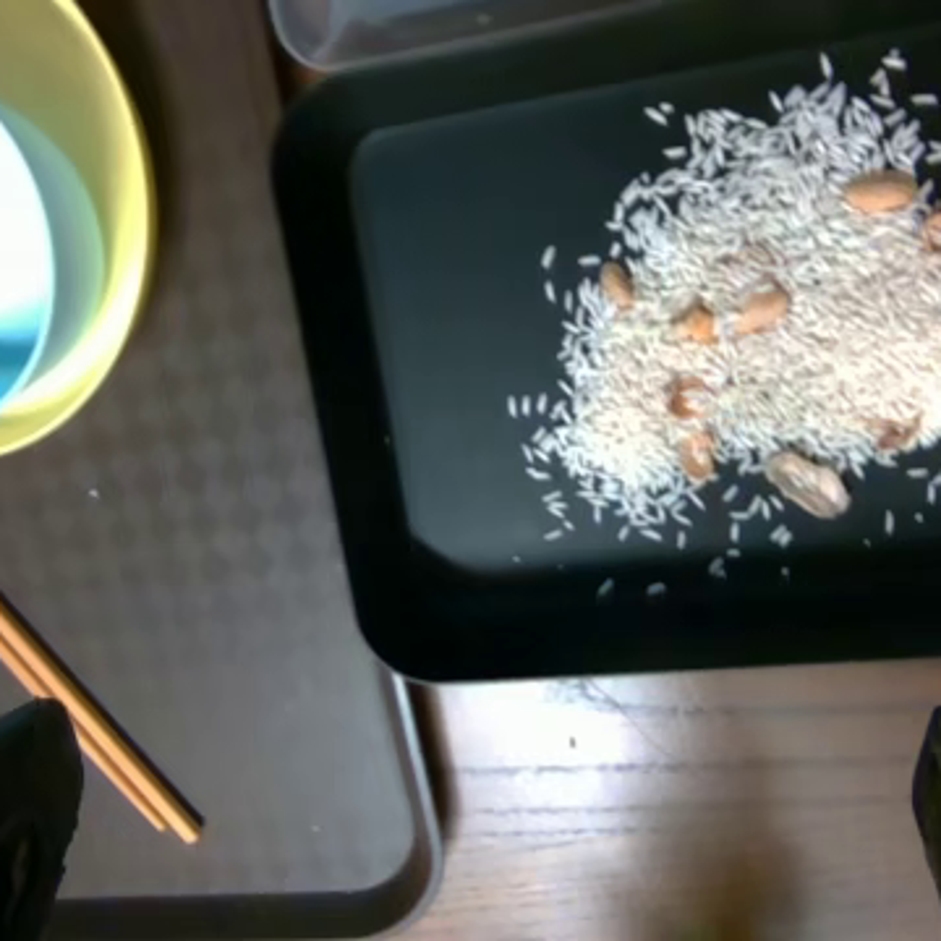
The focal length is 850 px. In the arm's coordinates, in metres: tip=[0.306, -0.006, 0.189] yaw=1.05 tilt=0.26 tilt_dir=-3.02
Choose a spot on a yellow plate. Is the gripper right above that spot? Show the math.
Yellow plate: at (19, 48)
Where the gripper would land: (584, 444)
Error right in the image ≈ -0.193 m
Error up in the image ≈ 0.131 m
Image right, in the arm's axes = (cos(yaw), sin(yaw)) = (cos(1.05), sin(1.05)) = (0.498, 0.867)
Image up, in the arm's axes = (-sin(yaw), cos(yaw)) = (-0.867, 0.498)
Move = error right × image right + error up × image up = -0.193 × (0.498, 0.867) + 0.131 × (-0.867, 0.498) = (-0.210, -0.102) m
Target = tip + move = (0.306, -0.006) + (-0.210, -0.102) = (0.096, -0.108) m
Distance to move = √((-0.210)² + (-0.102)²) = 0.233 m
Lined up (within 0.02 m)? 0.233 ≥ 0.02, so no
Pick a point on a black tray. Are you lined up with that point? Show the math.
Black tray: at (456, 158)
Where the gripper would land: (584, 444)
Error right in the image ≈ -0.044 m
Error up in the image ≈ 0.092 m
Image right, in the arm's axes = (cos(yaw), sin(yaw)) = (cos(1.05), sin(1.05)) = (0.498, 0.867)
Image up, in the arm's axes = (-sin(yaw), cos(yaw)) = (-0.867, 0.498)
Move = error right × image right + error up × image up = -0.044 × (0.498, 0.867) + 0.092 × (-0.867, 0.498) = (-0.102, 0.008) m
Target = tip + move = (0.306, -0.006) + (-0.102, 0.008) = (0.204, 0.002) m
Distance to move = √((-0.102)² + 0.008²) = 0.102 m
Lined up (within 0.02 m)? 0.102 ≥ 0.02, so no
